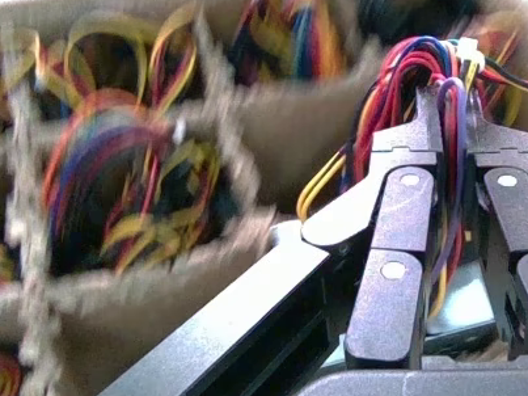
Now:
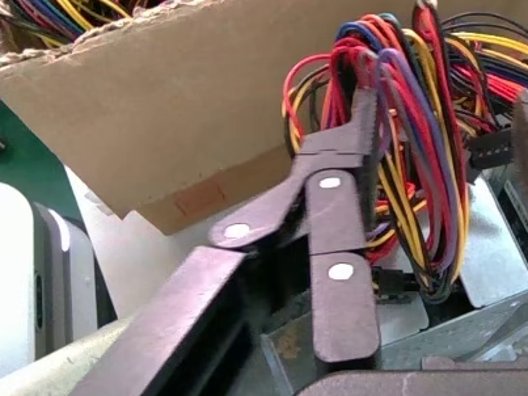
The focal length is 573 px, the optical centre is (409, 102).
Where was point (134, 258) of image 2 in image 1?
out of view
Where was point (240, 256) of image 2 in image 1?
on the gripper
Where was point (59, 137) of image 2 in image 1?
out of view
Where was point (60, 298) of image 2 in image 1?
out of view
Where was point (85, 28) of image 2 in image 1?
out of view
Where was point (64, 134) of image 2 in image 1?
out of view
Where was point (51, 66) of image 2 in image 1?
out of view
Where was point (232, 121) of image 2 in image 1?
out of view
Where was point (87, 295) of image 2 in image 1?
out of view
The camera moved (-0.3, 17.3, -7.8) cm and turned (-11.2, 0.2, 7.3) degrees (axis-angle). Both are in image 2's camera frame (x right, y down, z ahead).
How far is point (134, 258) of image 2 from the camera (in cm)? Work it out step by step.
Match in image 1: out of view, so can't triangulate
Depth by eye: about 48.1 cm
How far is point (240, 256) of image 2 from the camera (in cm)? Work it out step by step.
Match in image 1: it moves with the camera, so can't triangulate
Depth by eye: about 9.6 cm
